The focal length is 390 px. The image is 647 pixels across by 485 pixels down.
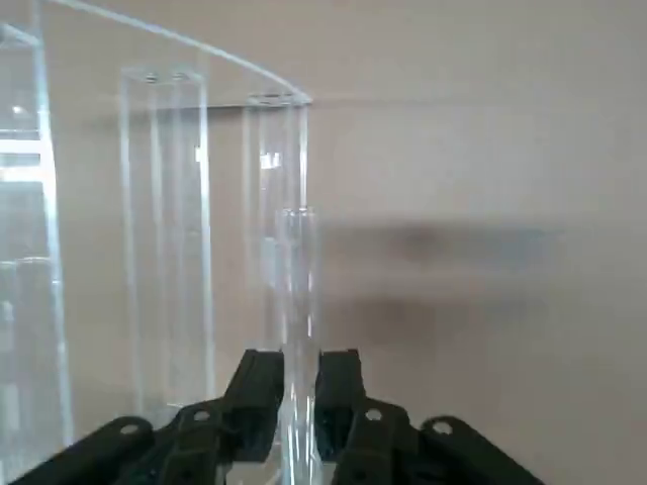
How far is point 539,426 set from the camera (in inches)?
13.17

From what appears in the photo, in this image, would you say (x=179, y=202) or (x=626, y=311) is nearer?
(x=626, y=311)

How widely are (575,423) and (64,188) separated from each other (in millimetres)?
540

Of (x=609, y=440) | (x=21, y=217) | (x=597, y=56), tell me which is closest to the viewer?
(x=597, y=56)

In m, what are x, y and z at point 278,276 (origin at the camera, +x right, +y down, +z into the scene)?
(-0.045, 0.028, 0.370)

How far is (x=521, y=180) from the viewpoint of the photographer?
1.035ft

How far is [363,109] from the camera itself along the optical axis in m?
0.34

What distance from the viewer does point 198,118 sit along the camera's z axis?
36.9cm

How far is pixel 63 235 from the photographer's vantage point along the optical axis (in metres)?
0.42

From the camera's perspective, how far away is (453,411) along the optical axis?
1.147ft

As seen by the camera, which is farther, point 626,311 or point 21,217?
point 21,217

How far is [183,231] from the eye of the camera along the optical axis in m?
0.39

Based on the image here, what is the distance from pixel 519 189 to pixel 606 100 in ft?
0.29

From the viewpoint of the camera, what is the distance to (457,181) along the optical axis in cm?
32.6

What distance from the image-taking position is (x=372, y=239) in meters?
0.35

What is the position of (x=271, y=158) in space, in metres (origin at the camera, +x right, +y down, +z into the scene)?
(-0.051, -0.081, 0.359)

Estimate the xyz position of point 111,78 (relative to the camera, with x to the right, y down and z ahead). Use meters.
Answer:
(-0.214, -0.168, 0.385)

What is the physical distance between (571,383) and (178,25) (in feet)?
1.55

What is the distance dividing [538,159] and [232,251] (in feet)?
0.92

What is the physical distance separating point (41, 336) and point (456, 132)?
46.2 centimetres

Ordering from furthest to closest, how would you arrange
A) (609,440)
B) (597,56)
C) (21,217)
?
(21,217) > (609,440) > (597,56)

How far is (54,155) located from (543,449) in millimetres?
554

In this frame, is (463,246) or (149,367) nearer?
(463,246)
